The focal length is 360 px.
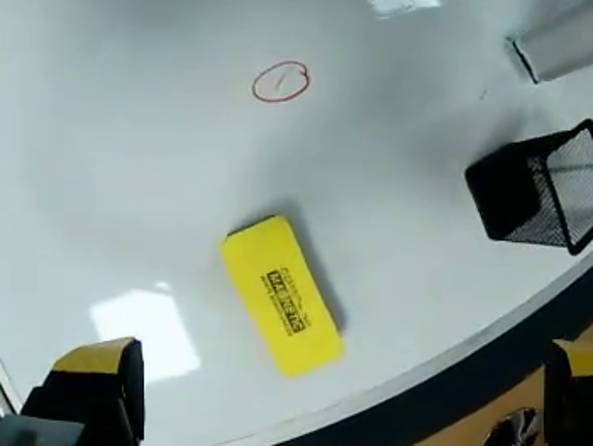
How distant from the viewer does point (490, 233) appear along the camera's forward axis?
278 mm

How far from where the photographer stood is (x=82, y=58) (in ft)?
0.76

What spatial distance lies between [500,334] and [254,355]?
22.6 cm

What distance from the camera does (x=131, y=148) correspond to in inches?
9.55

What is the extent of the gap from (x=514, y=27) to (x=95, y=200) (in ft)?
1.40

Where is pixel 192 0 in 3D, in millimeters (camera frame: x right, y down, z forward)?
(-92, -177, 243)

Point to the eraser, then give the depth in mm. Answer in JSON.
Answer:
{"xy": [282, 294], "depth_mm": 234}

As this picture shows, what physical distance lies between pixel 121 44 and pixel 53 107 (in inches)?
2.98

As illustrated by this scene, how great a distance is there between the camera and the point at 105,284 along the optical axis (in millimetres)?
243

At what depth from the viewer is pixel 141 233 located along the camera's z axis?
24.6 cm

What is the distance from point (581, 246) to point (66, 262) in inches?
14.83

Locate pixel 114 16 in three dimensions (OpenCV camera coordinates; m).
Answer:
(-0.160, -0.165, 0.234)

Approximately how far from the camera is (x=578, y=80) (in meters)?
0.30

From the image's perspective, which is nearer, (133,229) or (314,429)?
(133,229)

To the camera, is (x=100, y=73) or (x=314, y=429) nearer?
(x=100, y=73)

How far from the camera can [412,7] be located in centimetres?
26.7

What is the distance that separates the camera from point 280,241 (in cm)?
23.3

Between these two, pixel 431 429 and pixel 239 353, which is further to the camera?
pixel 431 429
